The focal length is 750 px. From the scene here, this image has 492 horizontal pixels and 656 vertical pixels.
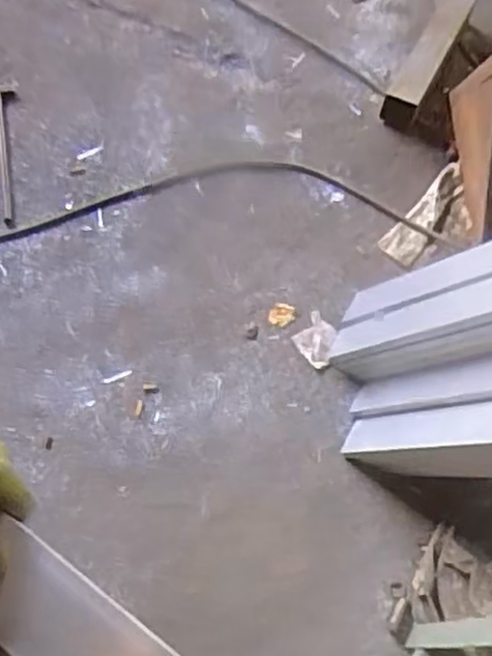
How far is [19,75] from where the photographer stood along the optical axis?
1711 mm

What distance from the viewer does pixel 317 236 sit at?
1528 millimetres

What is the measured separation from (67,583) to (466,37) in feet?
4.962

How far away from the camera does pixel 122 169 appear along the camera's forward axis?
1.598 meters

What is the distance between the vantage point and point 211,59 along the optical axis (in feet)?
5.493

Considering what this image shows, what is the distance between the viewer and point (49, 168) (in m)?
1.607

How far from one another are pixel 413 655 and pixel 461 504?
0.270 m

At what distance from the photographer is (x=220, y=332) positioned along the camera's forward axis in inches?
57.82

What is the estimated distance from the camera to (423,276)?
1296 millimetres

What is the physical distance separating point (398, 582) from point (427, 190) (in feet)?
2.504

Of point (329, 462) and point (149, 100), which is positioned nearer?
point (329, 462)

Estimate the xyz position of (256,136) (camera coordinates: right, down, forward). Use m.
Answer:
(0.021, -0.397, 1.581)

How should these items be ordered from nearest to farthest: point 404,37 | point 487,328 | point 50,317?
1. point 487,328
2. point 50,317
3. point 404,37

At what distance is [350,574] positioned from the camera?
128.4 centimetres

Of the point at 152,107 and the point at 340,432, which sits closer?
the point at 340,432

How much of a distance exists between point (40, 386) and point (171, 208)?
44.3cm

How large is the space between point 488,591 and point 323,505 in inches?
11.93

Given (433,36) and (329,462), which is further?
(433,36)

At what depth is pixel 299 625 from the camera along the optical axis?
126.8 cm

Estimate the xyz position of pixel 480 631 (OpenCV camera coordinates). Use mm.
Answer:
(290, 377, 925)

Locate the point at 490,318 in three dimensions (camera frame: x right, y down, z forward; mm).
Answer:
(351, -13, 1092)

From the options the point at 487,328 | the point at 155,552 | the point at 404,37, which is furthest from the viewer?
the point at 404,37

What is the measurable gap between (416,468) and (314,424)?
22.2 centimetres
